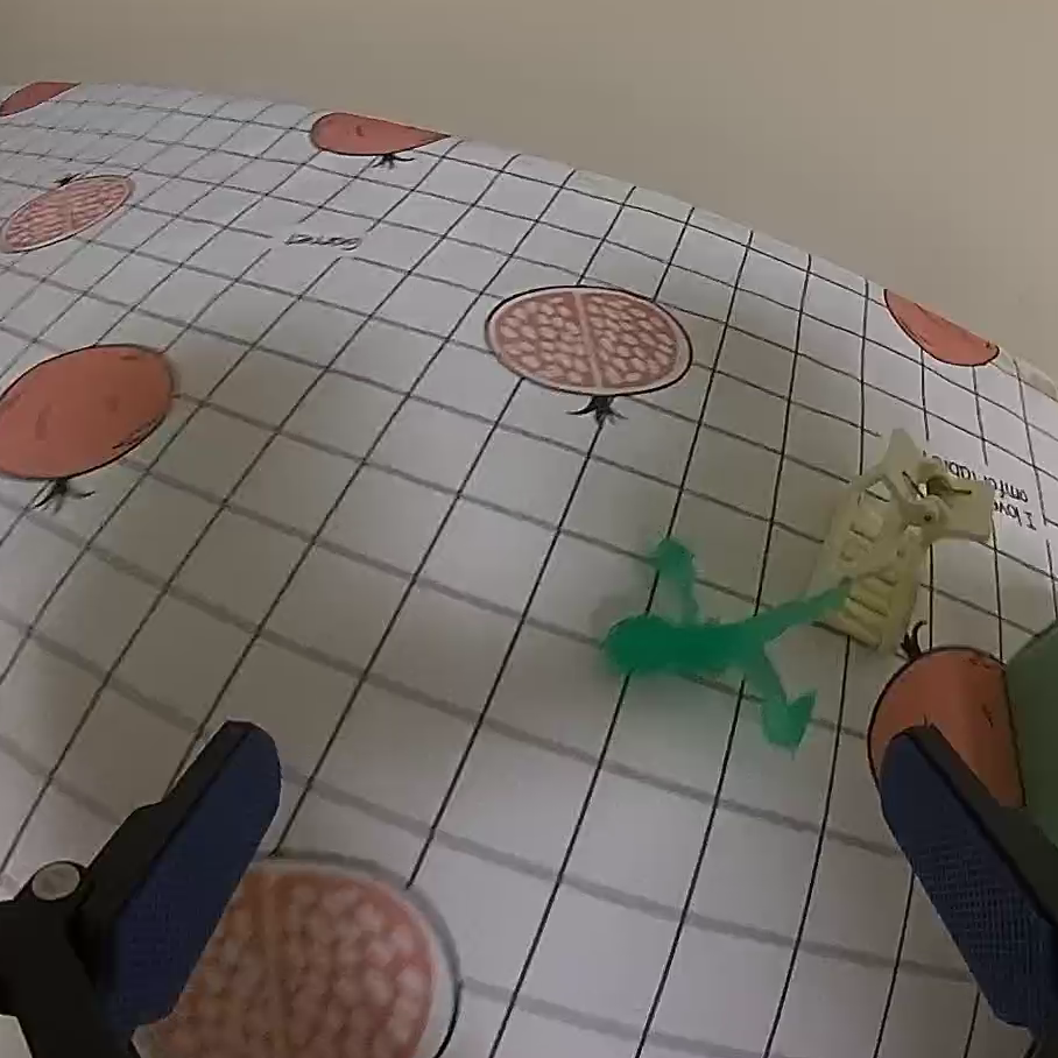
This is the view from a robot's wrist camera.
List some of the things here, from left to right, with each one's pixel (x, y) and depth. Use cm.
- green rubber toy: [688, 643]; 16.4 cm
- beige plastic toy: [891, 625]; 18.5 cm

